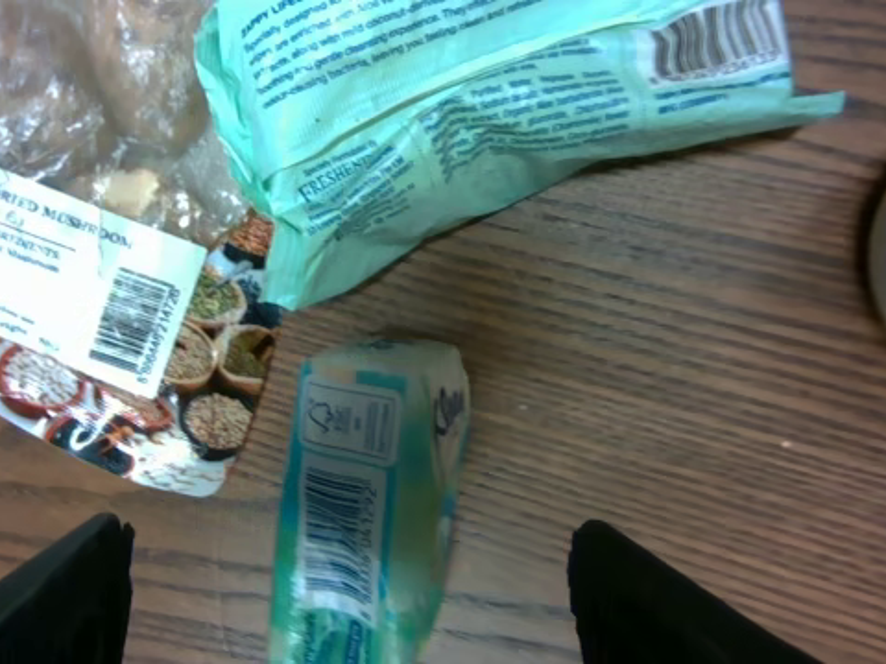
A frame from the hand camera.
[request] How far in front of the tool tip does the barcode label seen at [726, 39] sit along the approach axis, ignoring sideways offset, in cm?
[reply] 5.9
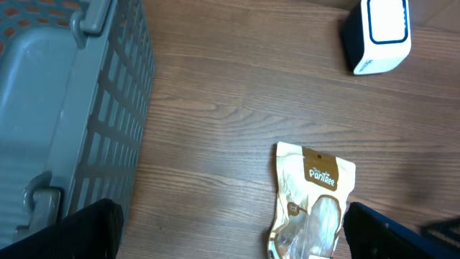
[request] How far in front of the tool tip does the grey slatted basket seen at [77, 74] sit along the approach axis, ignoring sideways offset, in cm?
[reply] 8.6
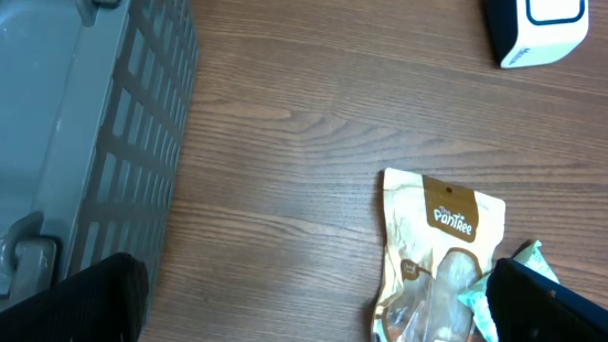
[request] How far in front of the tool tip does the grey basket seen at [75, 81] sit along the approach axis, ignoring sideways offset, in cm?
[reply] 8.1
